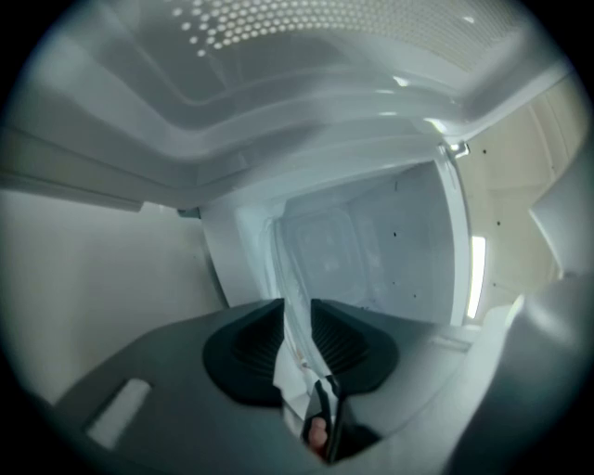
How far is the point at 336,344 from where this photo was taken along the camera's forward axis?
0.068 meters

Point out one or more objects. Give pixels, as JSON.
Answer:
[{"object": "clear glass turntable plate", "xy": [294, 278]}]
